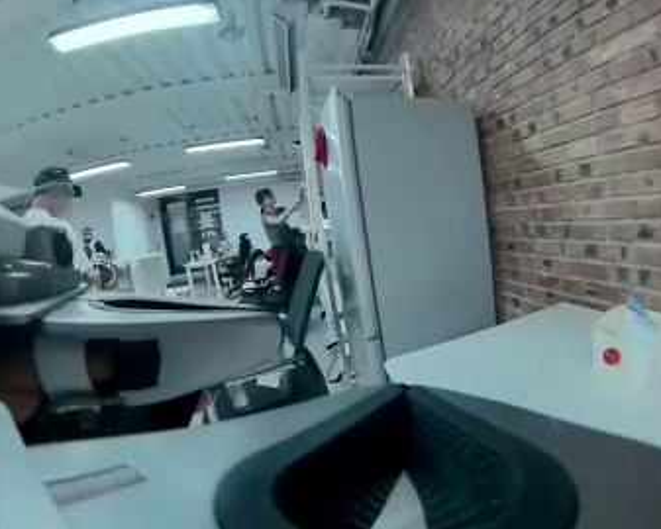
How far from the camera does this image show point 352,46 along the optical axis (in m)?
1.996

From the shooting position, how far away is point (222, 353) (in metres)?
0.130

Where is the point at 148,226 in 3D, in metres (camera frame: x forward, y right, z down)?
(4.403, -2.795, -0.533)

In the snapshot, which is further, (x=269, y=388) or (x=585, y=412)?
(x=269, y=388)

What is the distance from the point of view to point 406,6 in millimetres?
1369

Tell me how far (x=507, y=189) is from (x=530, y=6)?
62.9cm

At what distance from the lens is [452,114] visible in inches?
35.96

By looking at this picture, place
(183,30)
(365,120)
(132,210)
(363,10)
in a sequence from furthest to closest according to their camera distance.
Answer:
(132,210), (183,30), (363,10), (365,120)

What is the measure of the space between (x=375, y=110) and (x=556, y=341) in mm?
850

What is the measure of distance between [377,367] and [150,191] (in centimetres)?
448.7

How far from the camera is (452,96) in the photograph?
44.73 inches

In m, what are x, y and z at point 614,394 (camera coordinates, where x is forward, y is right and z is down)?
(0.319, 0.435, 0.226)

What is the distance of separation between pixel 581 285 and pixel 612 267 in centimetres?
12.7

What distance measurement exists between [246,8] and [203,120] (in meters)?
2.135

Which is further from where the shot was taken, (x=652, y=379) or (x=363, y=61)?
(x=363, y=61)

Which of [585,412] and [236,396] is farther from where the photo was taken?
[236,396]

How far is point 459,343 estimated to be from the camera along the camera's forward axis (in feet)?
2.187

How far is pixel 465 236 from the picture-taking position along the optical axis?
3.186ft

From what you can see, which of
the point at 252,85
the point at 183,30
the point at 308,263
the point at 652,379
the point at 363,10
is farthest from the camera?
the point at 252,85

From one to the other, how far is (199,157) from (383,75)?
3.504m

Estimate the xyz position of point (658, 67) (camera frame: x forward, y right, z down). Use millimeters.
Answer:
(298, 657, -418)

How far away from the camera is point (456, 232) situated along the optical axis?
964 mm

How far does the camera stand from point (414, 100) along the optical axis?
892 millimetres
